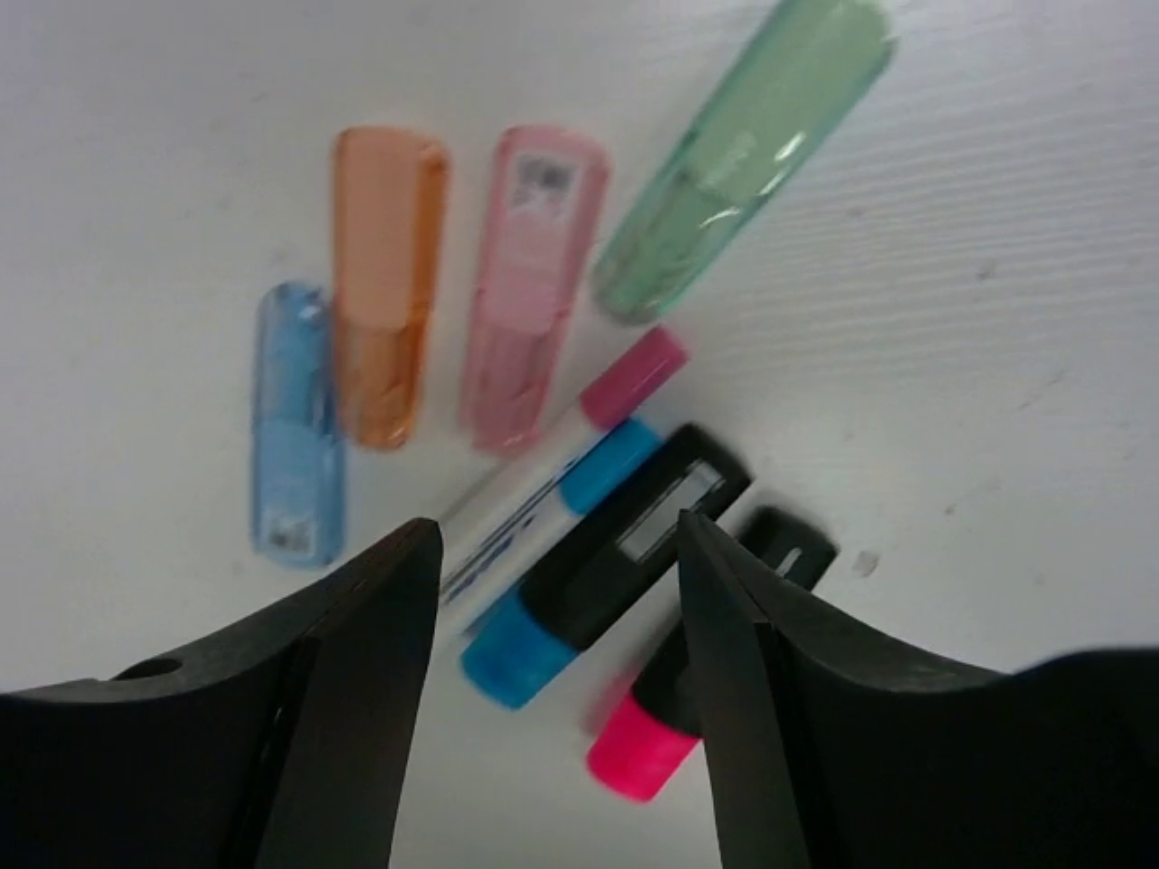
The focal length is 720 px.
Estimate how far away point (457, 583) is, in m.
0.21
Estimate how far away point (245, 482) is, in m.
0.22
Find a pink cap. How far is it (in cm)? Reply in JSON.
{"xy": [613, 397], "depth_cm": 19.0}
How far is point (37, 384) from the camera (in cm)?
21.9
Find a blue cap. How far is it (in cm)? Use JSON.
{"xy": [513, 659], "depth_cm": 21.3}
